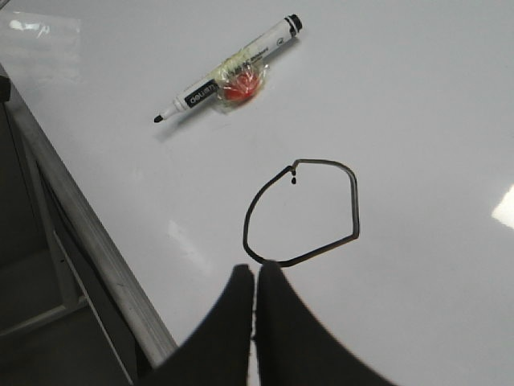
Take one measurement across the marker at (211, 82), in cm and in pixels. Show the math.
Actual span: about 14.1 cm
Edges: (156, 122), (299, 20)
Span in the image = sqrt((299 - 156)^2 + (122 - 20)^2) = 176 px
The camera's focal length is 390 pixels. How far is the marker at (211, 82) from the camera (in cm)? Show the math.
Depth = focal length * actual span / span in the image = 390 * 14.1 / 176 = 31.2 cm
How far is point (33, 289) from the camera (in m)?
1.138
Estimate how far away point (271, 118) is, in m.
0.309
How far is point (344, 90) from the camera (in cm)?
29.4
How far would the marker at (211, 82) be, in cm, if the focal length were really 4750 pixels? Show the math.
Depth = focal length * actual span / span in the image = 4750 * 14.1 / 176 = 380.5 cm
